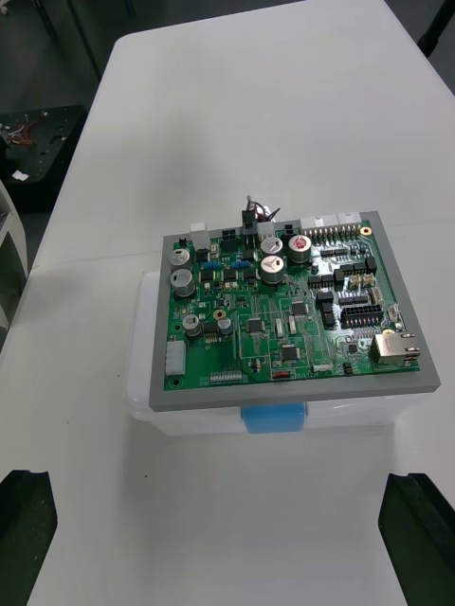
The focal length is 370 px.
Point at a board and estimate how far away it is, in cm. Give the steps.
Position in the image: (250, 352)
Edge pixels: (167, 314), (393, 296)
Apparent span = √((393 - 167)² + (314 - 296)²) = 227 px
True span ≈ 17.1 cm
Distance = focal length · true span / apparent span = 370 · 17.1 / 227 = 27.9 cm
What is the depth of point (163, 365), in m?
0.270
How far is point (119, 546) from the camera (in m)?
0.337
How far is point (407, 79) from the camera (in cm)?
71.0
